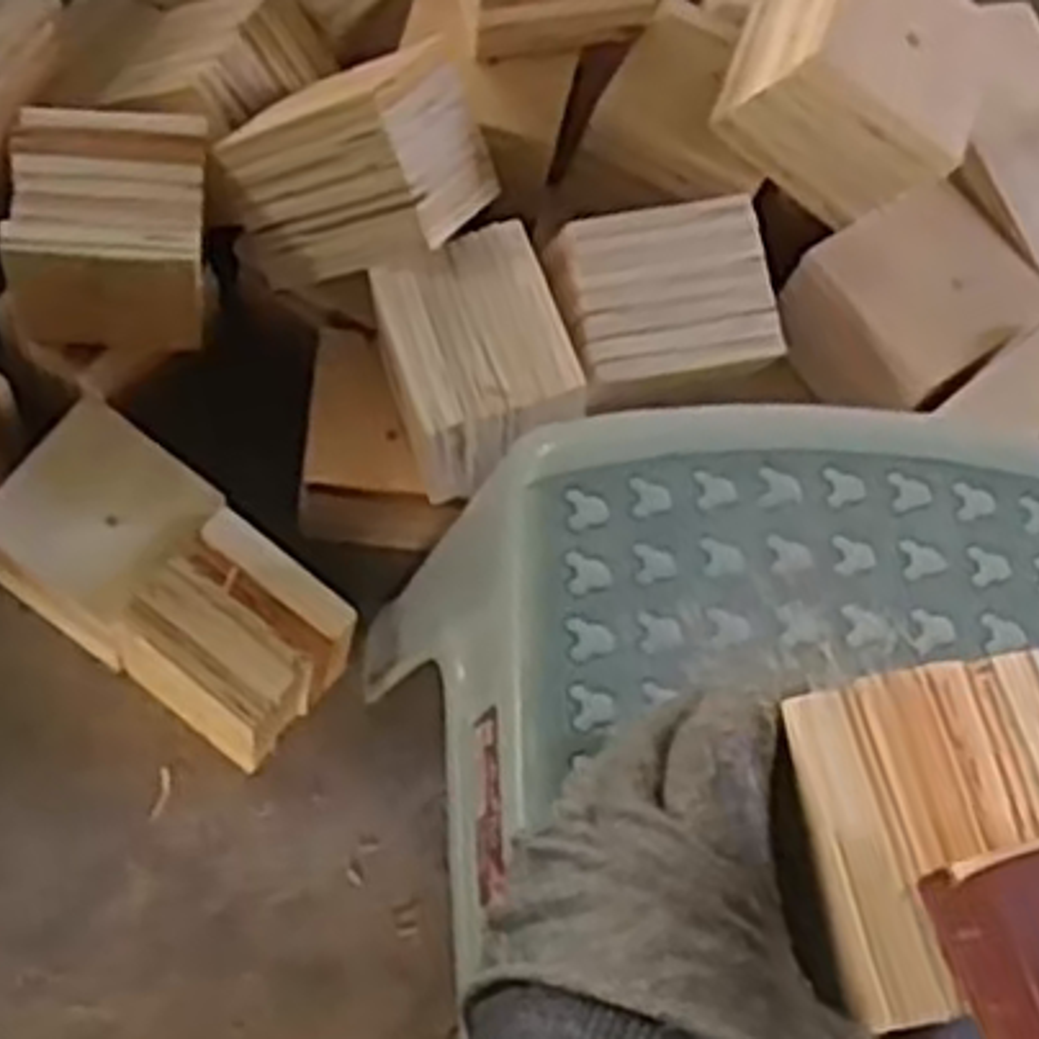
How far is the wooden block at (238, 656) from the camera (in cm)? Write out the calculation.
Edges: (154, 570), (316, 704)
Real size ≈ 11.1 cm
Size in the image = √((316 − 154)² + (704 − 570)²) = 210 px
Focal length ≈ 1500 px
Distance = focal length × real size ÷ size in the image = 1500 × 11.1 ÷ 210 = 79.3 cm
